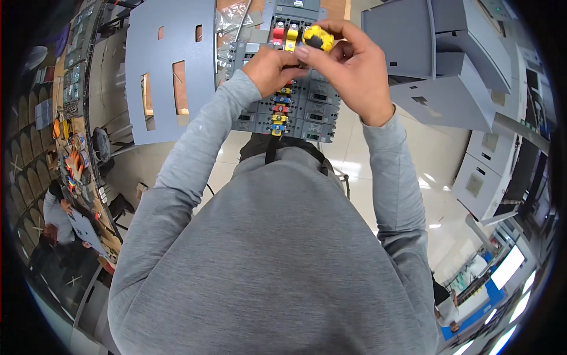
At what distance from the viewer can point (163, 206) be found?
209 millimetres

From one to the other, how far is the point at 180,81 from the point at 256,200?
49.4cm

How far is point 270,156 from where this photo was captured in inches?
17.42

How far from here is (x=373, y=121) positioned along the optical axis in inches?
7.52

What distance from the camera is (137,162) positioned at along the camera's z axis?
1124 mm

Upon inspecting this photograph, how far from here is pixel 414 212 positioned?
0.23 m

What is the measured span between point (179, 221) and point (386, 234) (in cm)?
32.4

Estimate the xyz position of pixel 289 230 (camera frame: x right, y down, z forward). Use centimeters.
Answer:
(0.5, 7.1, 21.5)

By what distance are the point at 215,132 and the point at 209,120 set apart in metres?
0.02

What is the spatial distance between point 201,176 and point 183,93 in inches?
15.11

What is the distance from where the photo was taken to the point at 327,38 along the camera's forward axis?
0.16m

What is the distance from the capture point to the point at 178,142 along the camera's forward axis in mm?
255

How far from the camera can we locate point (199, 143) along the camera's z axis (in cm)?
25.4

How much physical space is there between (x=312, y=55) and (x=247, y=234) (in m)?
0.21

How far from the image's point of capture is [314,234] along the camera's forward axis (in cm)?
21.6

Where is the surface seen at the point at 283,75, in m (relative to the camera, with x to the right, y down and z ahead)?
(-0.003, -0.157, 0.267)

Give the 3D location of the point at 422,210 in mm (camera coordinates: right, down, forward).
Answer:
(222, 62, 230)
